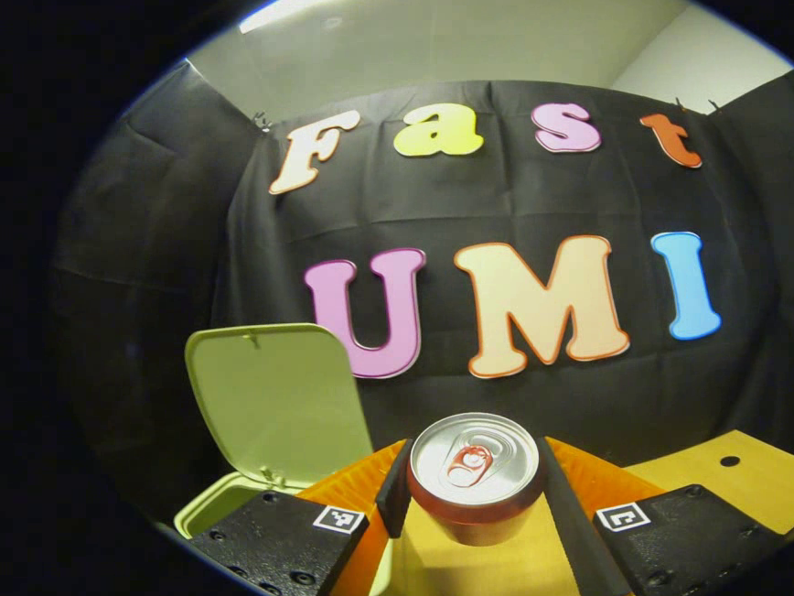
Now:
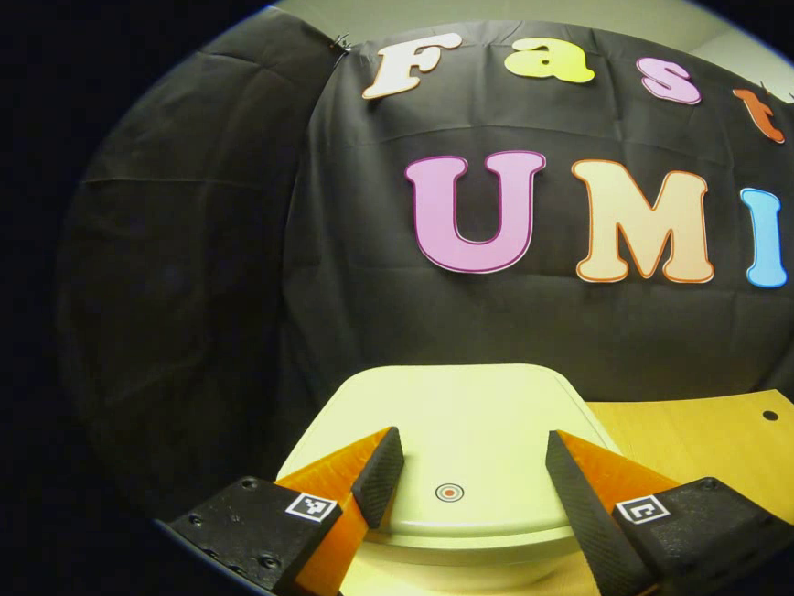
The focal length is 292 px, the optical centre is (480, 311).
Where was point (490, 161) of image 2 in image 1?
[375, 263]
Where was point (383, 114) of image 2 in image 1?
[286, 213]
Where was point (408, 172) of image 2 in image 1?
[307, 278]
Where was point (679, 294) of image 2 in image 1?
[591, 371]
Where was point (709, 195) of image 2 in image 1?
[613, 255]
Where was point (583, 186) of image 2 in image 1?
[467, 277]
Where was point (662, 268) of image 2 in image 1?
[566, 350]
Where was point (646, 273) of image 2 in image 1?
[547, 359]
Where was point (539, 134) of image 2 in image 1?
[422, 224]
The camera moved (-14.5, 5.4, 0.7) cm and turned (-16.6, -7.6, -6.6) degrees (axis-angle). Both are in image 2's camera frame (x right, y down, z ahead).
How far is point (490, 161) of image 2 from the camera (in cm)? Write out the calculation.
Match in image 1: (375, 263)
Lens distortion: too large to triangulate
Depth ~ 54.2 cm
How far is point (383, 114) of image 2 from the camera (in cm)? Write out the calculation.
Match in image 1: (286, 213)
Lens distortion: too large to triangulate
Depth ~ 54.6 cm
